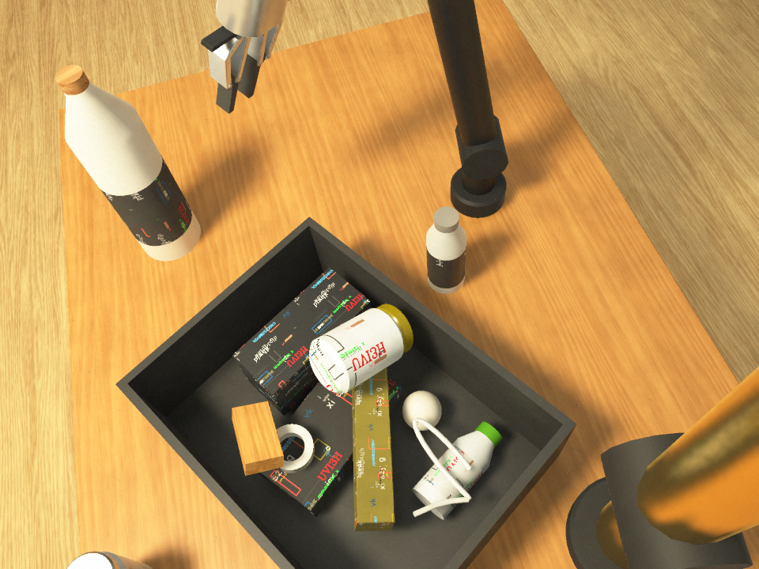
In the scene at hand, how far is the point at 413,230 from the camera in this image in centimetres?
94.4

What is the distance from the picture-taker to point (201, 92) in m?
1.123

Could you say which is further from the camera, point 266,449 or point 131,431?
point 131,431

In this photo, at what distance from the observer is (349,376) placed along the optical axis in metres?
0.677

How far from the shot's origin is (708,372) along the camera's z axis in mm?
802

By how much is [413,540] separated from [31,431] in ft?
3.894

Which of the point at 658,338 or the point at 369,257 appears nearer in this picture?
the point at 658,338

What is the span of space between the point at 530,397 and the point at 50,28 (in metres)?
2.318

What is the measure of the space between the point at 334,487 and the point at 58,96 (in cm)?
188.2

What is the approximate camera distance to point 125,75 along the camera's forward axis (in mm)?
2142

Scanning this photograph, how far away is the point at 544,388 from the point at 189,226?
534mm

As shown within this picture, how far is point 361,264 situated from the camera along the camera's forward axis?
0.780 metres

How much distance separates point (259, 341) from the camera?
767 millimetres

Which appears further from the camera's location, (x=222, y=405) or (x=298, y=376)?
(x=222, y=405)

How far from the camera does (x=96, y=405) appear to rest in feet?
2.782

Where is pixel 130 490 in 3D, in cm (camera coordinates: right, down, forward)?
(-30.0, 24.9, 78.9)

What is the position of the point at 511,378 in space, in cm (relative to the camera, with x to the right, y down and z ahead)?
(14.0, 10.0, 69.3)
